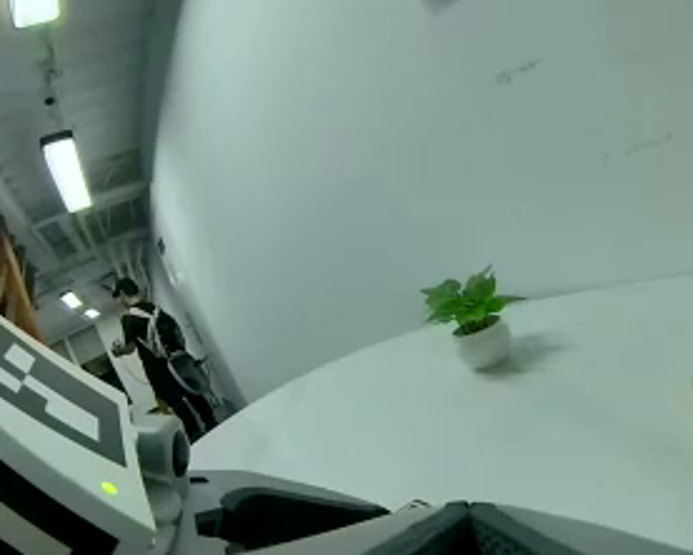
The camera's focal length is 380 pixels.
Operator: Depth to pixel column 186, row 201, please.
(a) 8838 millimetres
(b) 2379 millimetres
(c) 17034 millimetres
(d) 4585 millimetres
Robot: (b) 2379 millimetres
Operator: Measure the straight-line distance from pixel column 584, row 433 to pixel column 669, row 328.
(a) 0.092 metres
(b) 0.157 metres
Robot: (b) 0.157 metres
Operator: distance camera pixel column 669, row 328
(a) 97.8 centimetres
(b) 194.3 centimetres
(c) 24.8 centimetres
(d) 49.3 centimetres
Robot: (c) 24.8 centimetres
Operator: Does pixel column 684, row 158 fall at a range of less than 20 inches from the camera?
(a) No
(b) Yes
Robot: (b) Yes
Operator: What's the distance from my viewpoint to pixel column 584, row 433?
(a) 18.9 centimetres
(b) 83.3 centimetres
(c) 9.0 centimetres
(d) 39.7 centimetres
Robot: (a) 18.9 centimetres
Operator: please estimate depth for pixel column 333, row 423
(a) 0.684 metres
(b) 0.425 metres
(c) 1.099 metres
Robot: (b) 0.425 metres
